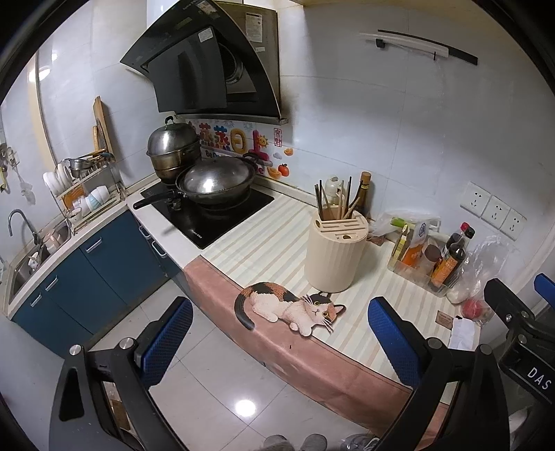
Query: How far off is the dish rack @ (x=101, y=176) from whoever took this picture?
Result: about 90.3 cm
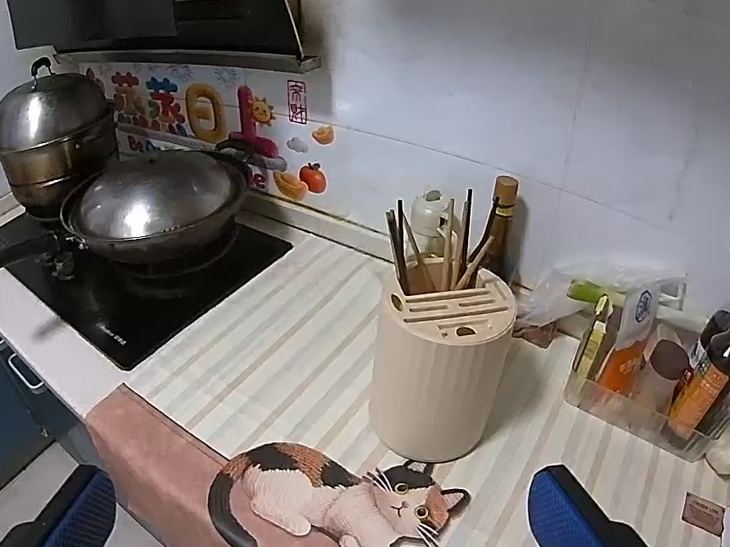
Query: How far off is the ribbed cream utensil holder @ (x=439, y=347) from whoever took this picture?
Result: about 45.8 cm
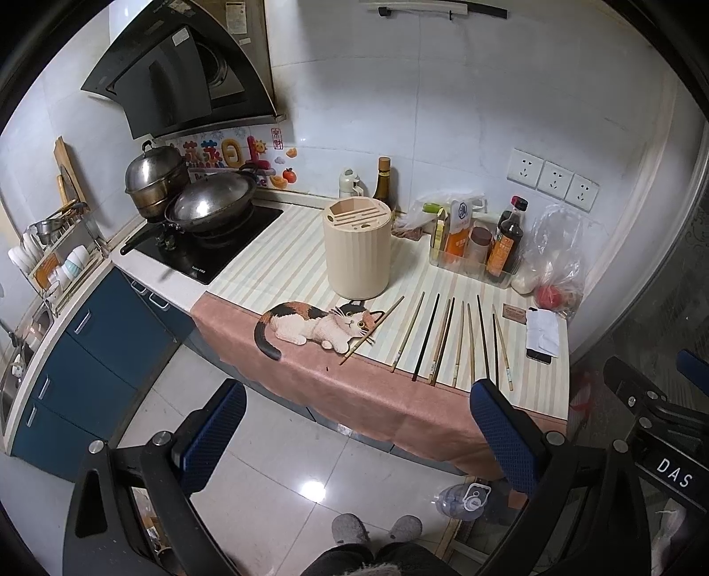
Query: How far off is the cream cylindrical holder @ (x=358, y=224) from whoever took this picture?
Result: about 51.8 cm
